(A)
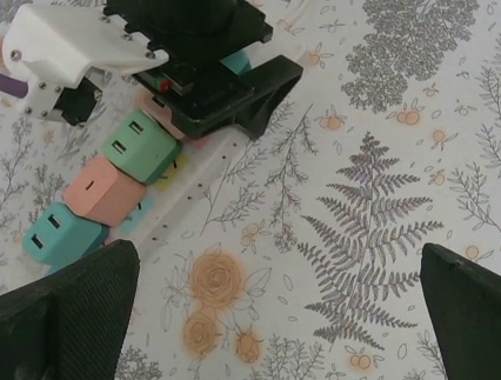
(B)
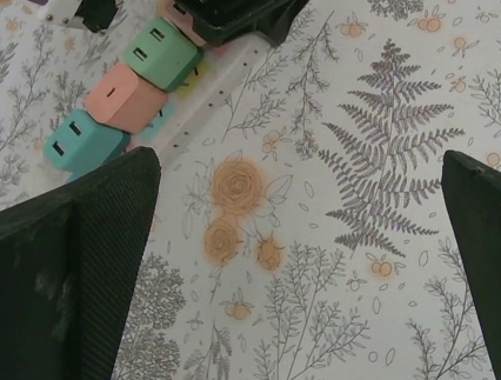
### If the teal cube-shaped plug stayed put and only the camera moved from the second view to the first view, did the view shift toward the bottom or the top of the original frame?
the top

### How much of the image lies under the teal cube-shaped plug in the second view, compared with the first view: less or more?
more

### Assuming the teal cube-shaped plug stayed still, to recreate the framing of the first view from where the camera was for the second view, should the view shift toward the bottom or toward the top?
toward the top

